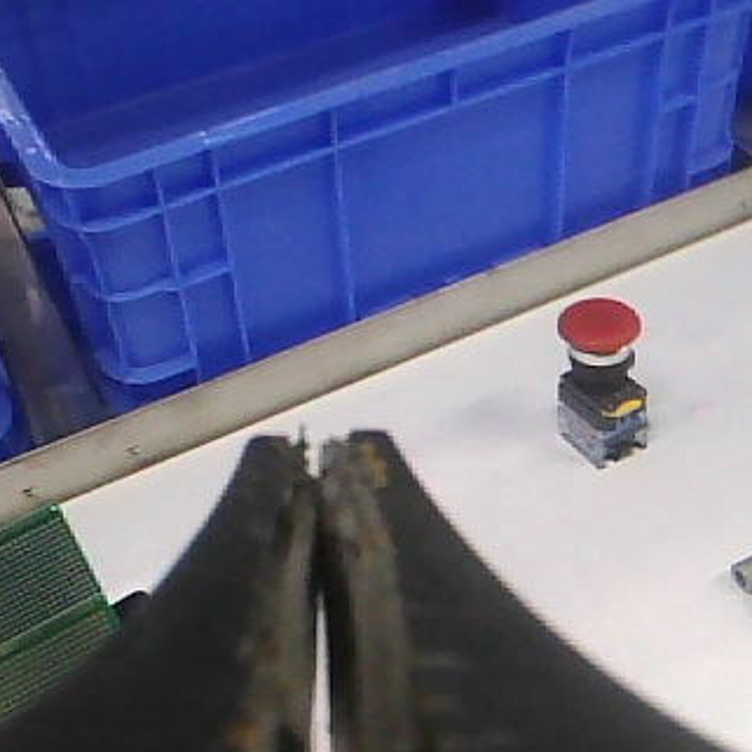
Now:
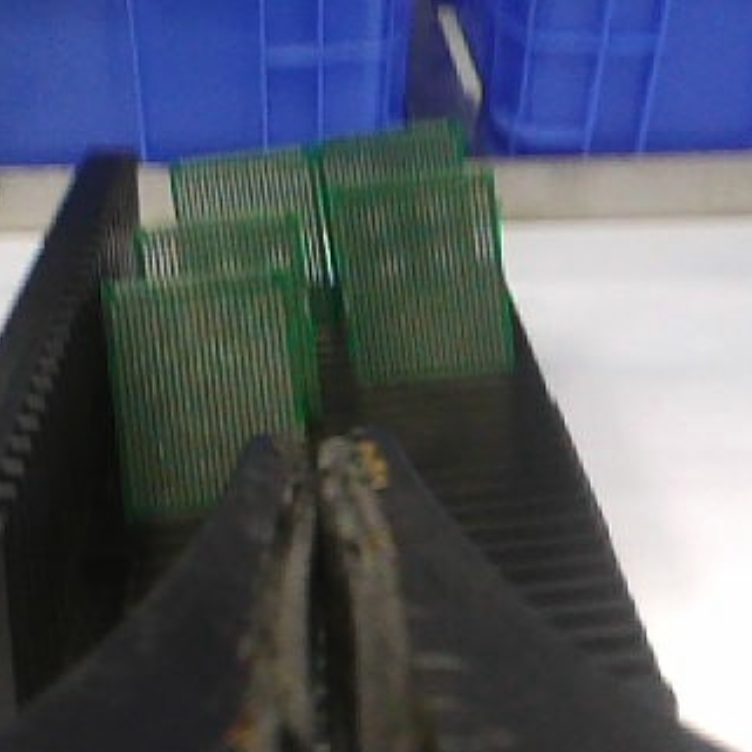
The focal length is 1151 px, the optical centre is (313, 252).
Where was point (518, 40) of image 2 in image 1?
[96, 296]
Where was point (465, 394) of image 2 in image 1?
out of view
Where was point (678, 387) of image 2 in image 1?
hidden
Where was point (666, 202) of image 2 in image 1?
[286, 385]
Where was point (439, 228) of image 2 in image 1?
[59, 653]
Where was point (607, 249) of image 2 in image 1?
hidden
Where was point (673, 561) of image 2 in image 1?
out of view
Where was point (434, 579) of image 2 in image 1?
on the gripper
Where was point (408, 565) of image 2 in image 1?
on the gripper
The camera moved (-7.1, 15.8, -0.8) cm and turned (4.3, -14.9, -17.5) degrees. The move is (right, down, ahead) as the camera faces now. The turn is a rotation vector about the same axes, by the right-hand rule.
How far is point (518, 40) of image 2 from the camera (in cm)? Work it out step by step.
Same point in image 1: (96, 296)
Lens distortion: small
Corrected for the turn = (96, 296) rotated by (-4.3, 14.9, 17.5) degrees = (377, 359)
Parallax in y = 359 - 40 = 319 px
Pixels from centre = 359 - 252 = 107 px
Depth = (focal length * move down - pixels from centre * move ahead) / parallax = (1151 * 15.8 - 107 * (-0.8)) / 319 = (18185.8 - (-85.6)) / 319 = 18271.4 / 319 = 57.3 cm
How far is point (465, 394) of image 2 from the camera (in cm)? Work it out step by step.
Same point in image 1: out of view, so can't triangulate
Depth by eye ~ 40.5 cm
